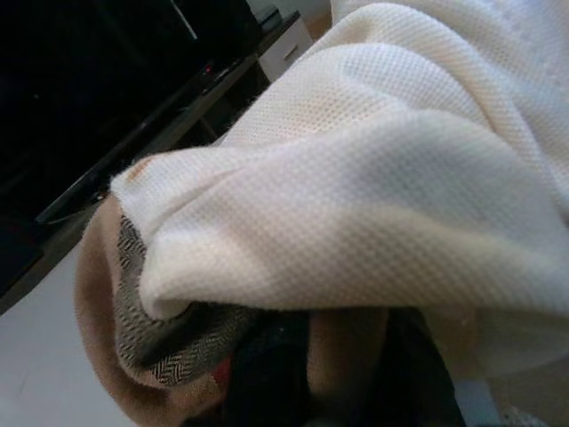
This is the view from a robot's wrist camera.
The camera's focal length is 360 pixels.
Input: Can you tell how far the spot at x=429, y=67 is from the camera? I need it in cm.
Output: 6.3 cm
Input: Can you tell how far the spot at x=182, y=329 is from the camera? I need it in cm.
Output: 6.3 cm
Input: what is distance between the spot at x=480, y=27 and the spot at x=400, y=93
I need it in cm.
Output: 2.7 cm
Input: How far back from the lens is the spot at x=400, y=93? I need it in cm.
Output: 6.2 cm
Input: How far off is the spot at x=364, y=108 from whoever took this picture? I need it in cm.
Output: 5.9 cm
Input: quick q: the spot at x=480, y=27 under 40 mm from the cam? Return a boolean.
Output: False
